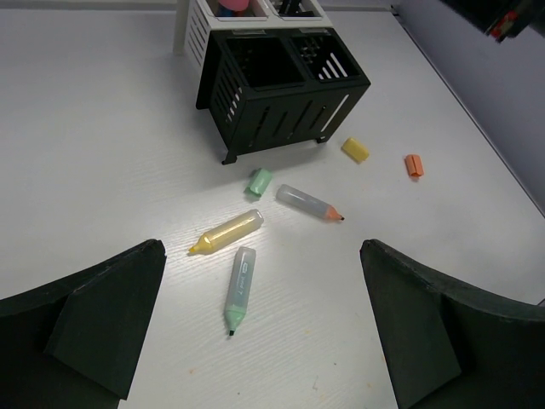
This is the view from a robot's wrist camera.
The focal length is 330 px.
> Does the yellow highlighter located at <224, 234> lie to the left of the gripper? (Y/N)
Y.
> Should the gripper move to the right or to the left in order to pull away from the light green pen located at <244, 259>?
Right.
